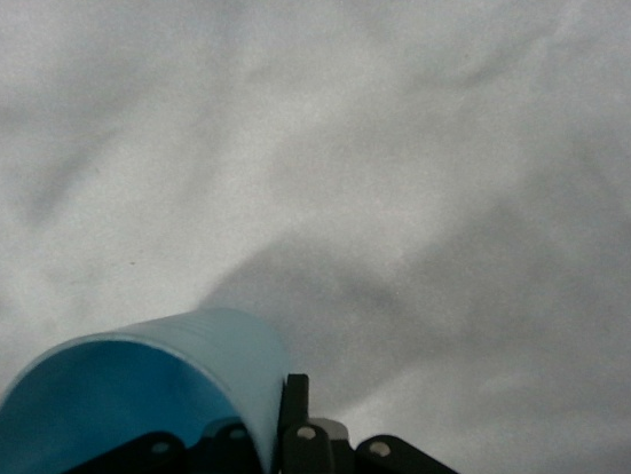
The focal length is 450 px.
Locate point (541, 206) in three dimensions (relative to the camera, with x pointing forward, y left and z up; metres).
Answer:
(0.186, -0.095, 0.013)

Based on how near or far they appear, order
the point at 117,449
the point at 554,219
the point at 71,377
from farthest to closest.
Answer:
1. the point at 554,219
2. the point at 71,377
3. the point at 117,449

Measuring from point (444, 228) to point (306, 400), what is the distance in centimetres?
9.3

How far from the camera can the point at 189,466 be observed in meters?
0.11

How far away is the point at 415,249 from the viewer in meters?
0.19

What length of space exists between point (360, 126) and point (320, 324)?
0.09m

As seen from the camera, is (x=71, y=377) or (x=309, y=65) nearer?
(x=71, y=377)

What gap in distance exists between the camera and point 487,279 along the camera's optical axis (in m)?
0.19

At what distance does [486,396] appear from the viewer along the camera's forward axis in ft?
0.61

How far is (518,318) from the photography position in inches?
7.31

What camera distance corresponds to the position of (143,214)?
19.2cm

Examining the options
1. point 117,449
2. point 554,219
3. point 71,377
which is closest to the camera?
point 117,449

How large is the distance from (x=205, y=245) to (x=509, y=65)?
0.490 ft

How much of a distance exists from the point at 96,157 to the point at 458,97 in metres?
0.16

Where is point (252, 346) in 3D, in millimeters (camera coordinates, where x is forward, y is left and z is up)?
(148, 21, -37)

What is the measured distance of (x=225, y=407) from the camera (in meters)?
0.18

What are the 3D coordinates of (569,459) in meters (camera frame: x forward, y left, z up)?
(0.182, -0.106, -0.093)

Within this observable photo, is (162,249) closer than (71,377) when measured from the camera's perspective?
No

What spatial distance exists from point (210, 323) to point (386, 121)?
10.9cm

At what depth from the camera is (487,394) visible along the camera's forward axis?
7.28 inches

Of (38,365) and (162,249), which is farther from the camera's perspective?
(162,249)

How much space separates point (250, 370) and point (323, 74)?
0.13 metres

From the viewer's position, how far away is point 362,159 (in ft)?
0.62
